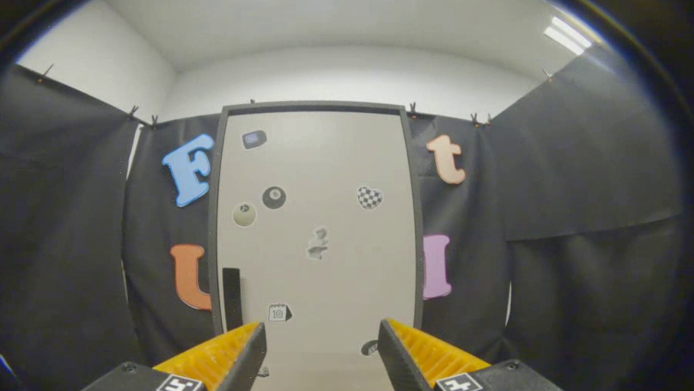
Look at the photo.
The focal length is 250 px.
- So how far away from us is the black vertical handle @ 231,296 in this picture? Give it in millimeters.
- 352 millimeters
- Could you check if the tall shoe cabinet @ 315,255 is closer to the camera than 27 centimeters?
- no
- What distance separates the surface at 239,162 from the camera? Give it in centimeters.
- 42.7 centimeters
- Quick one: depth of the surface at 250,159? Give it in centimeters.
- 43.1 centimeters
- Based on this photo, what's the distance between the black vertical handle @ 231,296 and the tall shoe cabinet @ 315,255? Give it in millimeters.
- 171 millimeters
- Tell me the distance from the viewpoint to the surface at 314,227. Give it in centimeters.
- 41.2 centimeters
